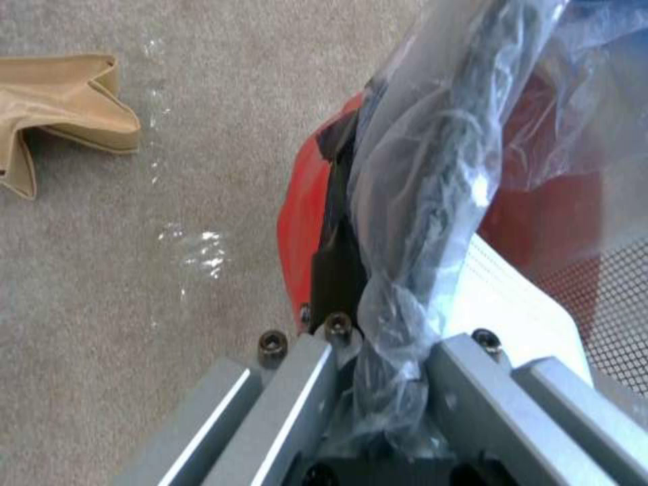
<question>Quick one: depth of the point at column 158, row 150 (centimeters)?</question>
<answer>It's 36.4 centimeters away.</answer>
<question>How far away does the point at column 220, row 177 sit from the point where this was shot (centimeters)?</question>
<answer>About 39.1 centimeters from the camera.</answer>
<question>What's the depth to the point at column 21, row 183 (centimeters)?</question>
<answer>Depth: 28.9 centimeters.</answer>
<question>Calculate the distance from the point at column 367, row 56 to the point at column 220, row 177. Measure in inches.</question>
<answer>About 11.7 inches.</answer>
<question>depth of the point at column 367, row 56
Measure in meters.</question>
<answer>The camera is 0.538 meters from the point at column 367, row 56.</answer>
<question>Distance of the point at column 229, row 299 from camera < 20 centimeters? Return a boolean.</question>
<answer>false</answer>
